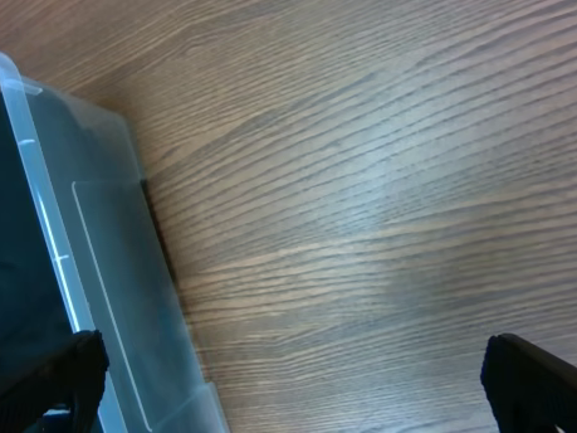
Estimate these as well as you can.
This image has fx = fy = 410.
Tell me the gap between the fingertips and the container at <84, 173>. Give it in centimetres. Tell me briefly.
Answer:
It measures 28.2 centimetres.
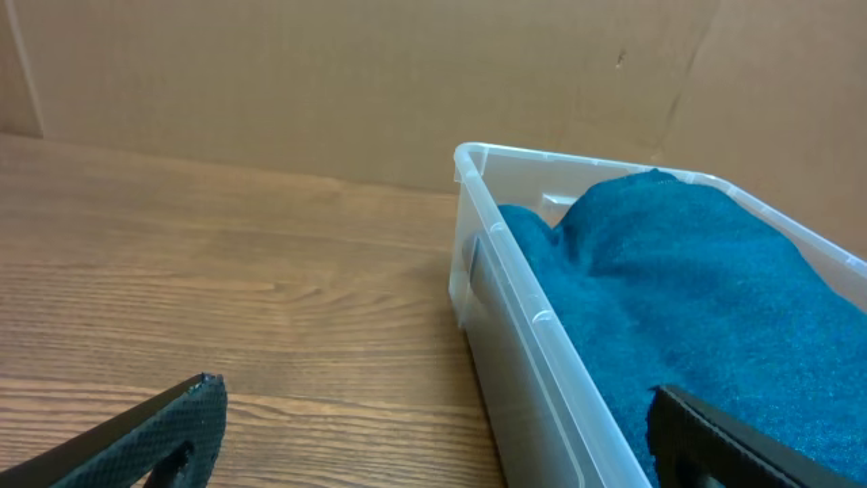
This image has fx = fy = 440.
Tell me the gap between the fingertips and the container at <561, 442>. Give it in centimetres. Tell me briefly.
Answer:
It measures 9.9 centimetres.
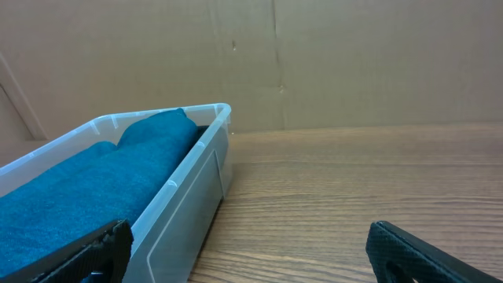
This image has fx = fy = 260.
Tell me the gap between the fingertips and the blue cloth at <108, 191>. Give it in centimetres. Tell me briefly.
Answer:
It measures 21.2 centimetres.
